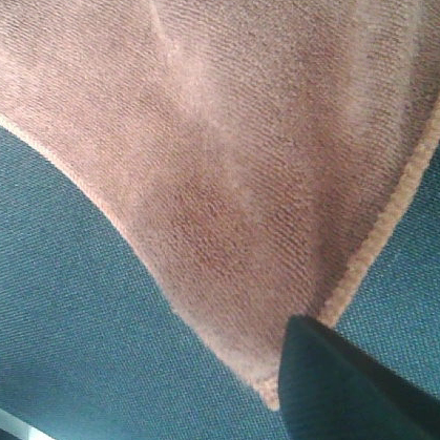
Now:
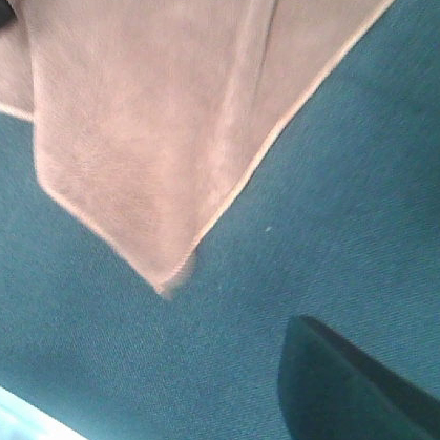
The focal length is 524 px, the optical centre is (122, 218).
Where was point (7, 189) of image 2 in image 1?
out of view
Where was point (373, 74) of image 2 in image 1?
out of view
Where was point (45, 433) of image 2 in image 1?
hidden
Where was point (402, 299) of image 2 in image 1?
out of view
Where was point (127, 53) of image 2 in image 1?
out of view
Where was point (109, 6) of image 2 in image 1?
out of view
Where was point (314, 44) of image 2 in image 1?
out of view
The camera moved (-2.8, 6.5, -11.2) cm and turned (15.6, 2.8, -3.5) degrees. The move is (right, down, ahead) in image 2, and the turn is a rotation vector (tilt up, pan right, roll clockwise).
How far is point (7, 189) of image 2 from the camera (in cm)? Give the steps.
Match in image 1: out of view, so can't triangulate
Estimated depth ≈ 37.7 cm
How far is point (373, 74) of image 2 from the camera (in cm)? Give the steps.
Match in image 1: out of view, so can't triangulate
Estimated depth ≈ 31.6 cm
